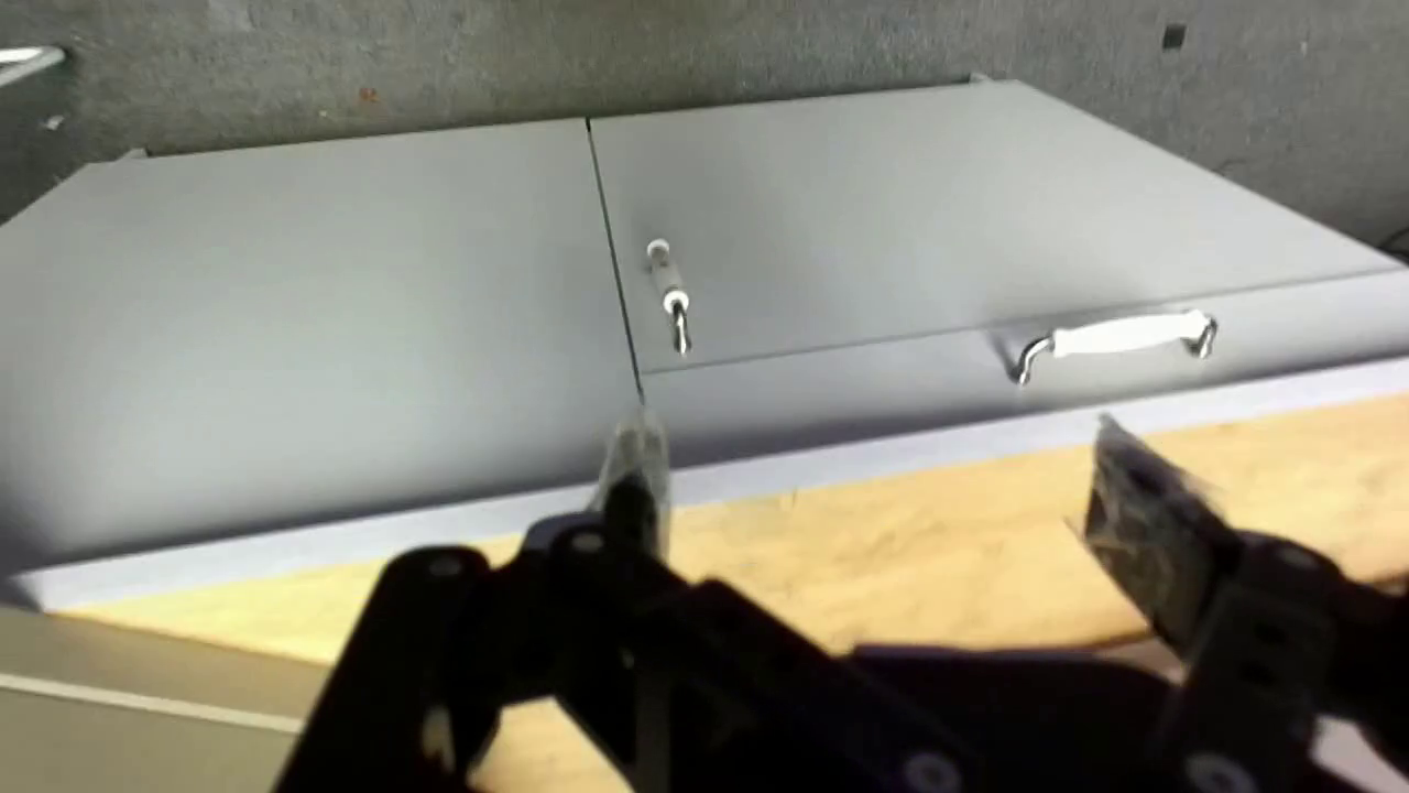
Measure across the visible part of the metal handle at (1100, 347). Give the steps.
Real size ≈ 12.5 cm
Edge pixels: (1019, 359), (1216, 330)
Apparent size = √((1216 − 1019)² + (359 − 330)²) = 199 px
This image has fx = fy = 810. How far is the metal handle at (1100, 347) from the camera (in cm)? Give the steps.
Depth = focal length × real size ÷ apparent size = 810 × 12.5 ÷ 199 = 50.9 cm
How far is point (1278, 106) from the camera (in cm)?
144.5
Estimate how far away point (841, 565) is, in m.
0.450
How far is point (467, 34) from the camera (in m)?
1.095
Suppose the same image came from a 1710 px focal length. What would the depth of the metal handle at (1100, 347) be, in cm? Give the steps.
Depth = focal length × real size ÷ apparent size = 1710 × 12.5 ÷ 199 = 107.4 cm
